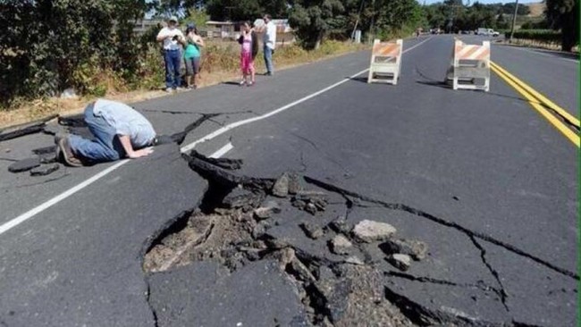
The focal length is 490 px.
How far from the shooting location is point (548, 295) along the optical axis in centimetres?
299

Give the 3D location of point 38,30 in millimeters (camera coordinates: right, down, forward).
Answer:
(-4987, -2631, 9734)

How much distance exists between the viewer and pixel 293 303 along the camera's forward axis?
2.91m

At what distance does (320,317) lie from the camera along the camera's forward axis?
9.12ft

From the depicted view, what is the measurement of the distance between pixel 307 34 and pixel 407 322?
109 ft

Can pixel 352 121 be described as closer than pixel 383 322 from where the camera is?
No

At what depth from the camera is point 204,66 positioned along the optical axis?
15.8 metres

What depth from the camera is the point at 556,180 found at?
5.10 meters

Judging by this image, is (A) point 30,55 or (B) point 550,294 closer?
(B) point 550,294

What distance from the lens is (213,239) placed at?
3824 mm

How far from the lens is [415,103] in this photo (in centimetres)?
1014

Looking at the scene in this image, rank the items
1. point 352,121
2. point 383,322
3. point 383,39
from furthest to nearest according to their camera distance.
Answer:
point 383,39, point 352,121, point 383,322

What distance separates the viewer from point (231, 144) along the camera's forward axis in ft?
20.8

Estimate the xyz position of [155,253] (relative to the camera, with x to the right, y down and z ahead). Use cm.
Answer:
(-100, 67, 365)

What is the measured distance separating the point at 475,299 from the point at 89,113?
175 inches

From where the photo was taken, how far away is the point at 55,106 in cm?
950

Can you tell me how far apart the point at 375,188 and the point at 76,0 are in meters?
8.04

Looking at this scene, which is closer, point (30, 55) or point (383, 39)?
point (30, 55)

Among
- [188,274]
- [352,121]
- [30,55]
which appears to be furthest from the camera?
[30,55]

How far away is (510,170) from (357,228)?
2601 mm

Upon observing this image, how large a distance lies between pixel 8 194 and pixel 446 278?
13.4ft

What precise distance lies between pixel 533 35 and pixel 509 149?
6511 cm

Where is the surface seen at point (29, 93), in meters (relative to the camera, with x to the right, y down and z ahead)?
(-5.22, -1.40, 9.80)
